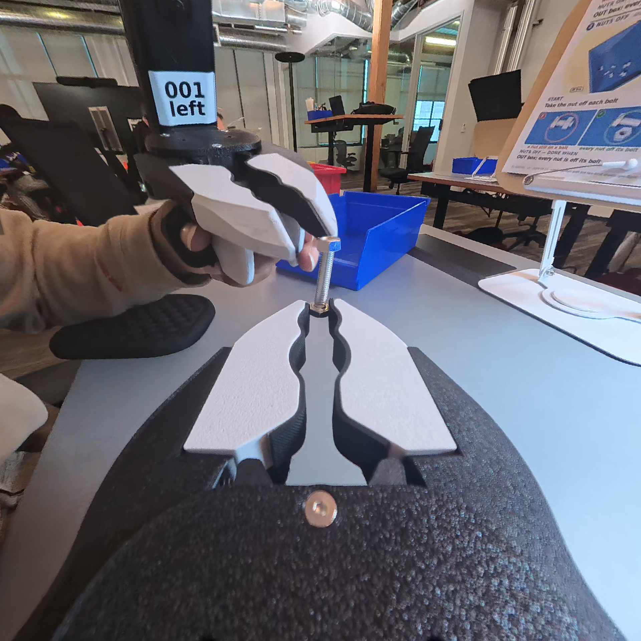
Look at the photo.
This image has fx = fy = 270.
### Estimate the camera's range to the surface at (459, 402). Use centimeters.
7.5 centimeters, roughly.

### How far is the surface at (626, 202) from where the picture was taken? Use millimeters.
The depth is 283 millimeters.

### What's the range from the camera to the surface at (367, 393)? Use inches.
It's roughly 3.1 inches from the lens.

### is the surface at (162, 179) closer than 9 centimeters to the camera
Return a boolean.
False

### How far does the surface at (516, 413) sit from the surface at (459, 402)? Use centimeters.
Estimated: 22.5 centimeters.

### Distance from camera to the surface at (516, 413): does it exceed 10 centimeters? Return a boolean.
True

